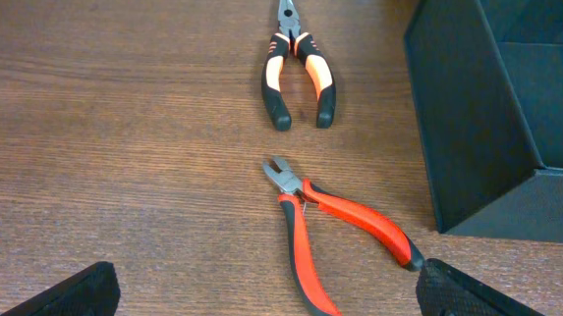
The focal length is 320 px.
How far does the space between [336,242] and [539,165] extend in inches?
4.15

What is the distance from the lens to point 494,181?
0.16 m

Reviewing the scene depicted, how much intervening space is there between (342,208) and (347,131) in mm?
67

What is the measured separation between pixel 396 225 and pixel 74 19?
333 millimetres

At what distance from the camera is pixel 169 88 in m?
0.25

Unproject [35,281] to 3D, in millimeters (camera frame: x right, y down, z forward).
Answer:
(-142, 71, 176)

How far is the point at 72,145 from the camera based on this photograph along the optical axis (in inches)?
8.78

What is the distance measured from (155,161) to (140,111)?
0.05 m

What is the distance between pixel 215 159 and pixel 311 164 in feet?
0.22

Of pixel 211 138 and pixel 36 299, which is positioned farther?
pixel 211 138

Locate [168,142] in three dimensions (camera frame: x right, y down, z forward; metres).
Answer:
(-0.081, -0.011, 0.227)

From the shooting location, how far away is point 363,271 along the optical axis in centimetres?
18.4

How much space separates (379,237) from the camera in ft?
0.61

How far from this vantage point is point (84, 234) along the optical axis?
0.626ft

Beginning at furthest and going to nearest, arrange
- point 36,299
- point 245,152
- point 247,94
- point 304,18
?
point 304,18, point 247,94, point 245,152, point 36,299

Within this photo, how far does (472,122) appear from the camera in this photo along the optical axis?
17.7cm

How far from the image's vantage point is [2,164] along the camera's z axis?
21.4 cm

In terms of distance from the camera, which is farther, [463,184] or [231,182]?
[231,182]

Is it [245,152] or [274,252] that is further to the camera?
[245,152]

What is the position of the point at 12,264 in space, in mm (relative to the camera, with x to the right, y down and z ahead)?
(-160, 63, 180)

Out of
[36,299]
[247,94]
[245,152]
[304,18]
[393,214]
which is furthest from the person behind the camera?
[304,18]

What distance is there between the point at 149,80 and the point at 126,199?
105 mm

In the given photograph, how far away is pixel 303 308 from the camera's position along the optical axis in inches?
6.82
